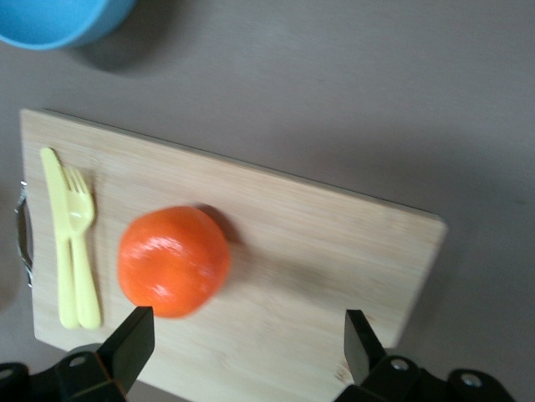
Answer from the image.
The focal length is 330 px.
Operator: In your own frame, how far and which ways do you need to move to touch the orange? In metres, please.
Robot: Estimate: 0.049 meters to the left, 0.023 meters up and 0.038 meters forward.
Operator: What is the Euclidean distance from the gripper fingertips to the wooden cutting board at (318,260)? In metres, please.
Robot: approx 0.090 meters
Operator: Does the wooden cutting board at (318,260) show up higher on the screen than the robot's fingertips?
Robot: Yes.
